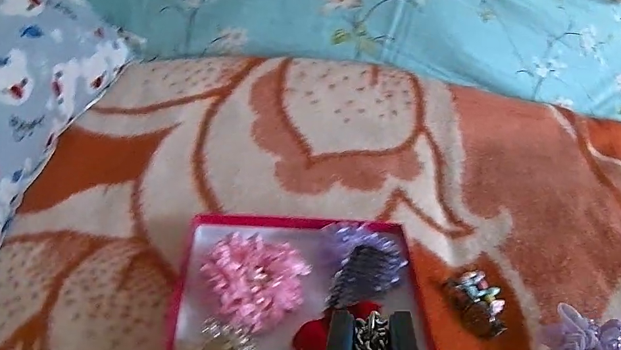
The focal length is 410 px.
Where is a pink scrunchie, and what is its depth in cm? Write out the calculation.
Position in the image: (253, 278)
Edge pixels: (199, 271), (303, 297)
Apparent size = sqrt((303 - 199)**2 + (297 - 271)**2) = 107 px
True size ~ 8.9 cm
Depth = focal length * true size / apparent size = 410 * 8.9 / 107 = 34.1 cm
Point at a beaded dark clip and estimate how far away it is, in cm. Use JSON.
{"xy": [477, 304], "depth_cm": 38.7}
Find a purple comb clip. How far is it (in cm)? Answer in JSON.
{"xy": [365, 267], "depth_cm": 35.9}
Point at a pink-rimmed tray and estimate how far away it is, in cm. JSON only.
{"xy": [294, 221], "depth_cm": 39.5}
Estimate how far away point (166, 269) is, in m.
0.347
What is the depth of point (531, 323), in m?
0.388
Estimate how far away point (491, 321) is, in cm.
37.6
